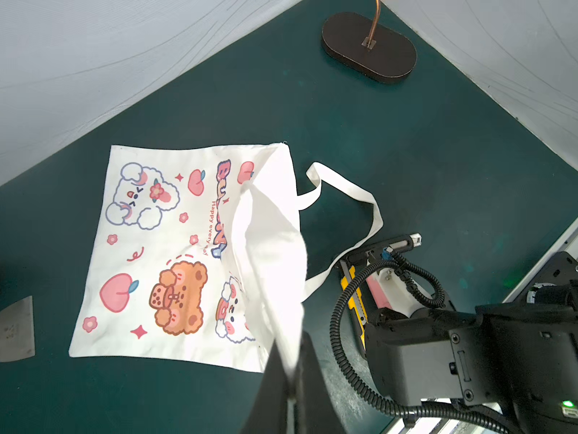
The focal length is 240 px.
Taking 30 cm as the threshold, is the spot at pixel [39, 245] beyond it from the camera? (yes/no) yes
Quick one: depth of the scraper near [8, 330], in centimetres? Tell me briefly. The scraper near [8, 330] sits 41.1 cm from the camera.
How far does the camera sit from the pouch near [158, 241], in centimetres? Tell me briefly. The pouch near [158, 241] has a depth from the camera of 44.1 cm.
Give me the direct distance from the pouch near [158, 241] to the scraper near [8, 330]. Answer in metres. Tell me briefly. The real-world distance between the pouch near [158, 241] and the scraper near [8, 330] is approximately 0.268 m.
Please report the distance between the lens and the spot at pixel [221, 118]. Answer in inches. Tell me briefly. The camera is separated from the spot at pixel [221, 118] by 19.9 in.
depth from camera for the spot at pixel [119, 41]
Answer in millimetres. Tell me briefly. The range from the camera to the spot at pixel [119, 41] is 425 mm.
